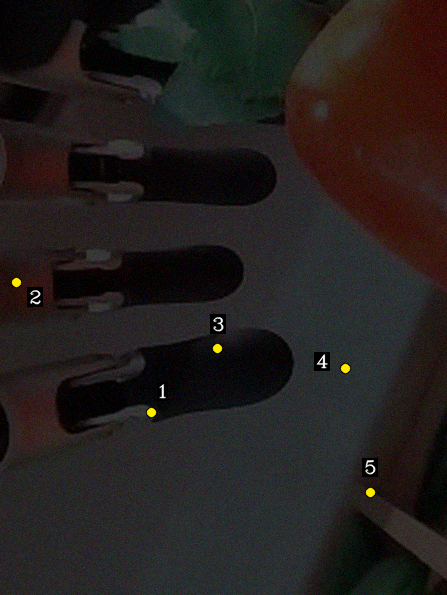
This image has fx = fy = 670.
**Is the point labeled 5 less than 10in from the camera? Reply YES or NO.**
NO.

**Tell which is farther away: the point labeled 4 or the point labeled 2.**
point labeled 4

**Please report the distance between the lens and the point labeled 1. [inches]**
5.8

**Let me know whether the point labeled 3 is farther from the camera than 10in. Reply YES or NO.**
NO.

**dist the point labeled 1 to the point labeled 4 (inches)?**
16.1

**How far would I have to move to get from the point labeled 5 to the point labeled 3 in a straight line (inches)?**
12.8

